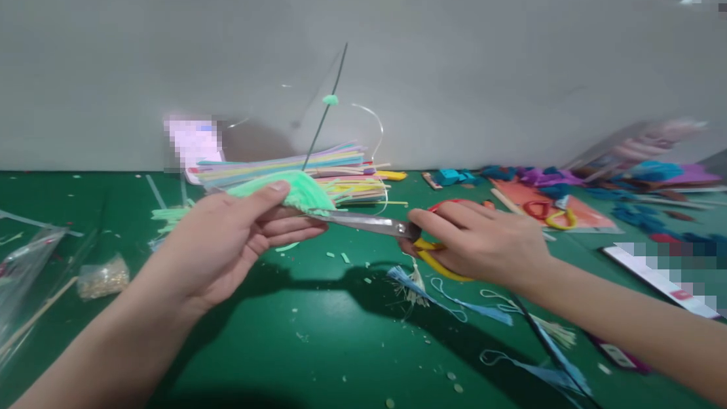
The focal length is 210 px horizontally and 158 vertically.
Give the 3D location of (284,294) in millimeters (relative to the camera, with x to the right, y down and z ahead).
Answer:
(-106, 160, 263)

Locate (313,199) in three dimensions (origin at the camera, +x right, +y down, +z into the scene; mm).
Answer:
(-42, -5, 169)

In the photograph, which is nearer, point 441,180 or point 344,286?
point 344,286

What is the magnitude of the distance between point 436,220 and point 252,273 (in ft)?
0.84

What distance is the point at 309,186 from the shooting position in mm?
171

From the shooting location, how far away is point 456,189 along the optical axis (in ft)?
1.90

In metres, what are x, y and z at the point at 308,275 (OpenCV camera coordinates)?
(-0.080, 0.137, 0.293)

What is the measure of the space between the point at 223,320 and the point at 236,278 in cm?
16.1

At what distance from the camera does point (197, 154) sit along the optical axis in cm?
33.5

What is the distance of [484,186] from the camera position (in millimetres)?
622

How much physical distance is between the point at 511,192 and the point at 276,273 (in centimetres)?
62.3

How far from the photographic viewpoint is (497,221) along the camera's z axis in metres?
0.19

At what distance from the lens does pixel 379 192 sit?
1.381 ft

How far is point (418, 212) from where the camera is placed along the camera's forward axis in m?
0.20

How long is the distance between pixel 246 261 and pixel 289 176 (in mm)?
95

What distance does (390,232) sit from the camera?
19.3 centimetres

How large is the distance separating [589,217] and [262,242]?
2.480 ft

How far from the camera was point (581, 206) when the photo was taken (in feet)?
2.07

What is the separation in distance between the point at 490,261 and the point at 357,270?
193mm
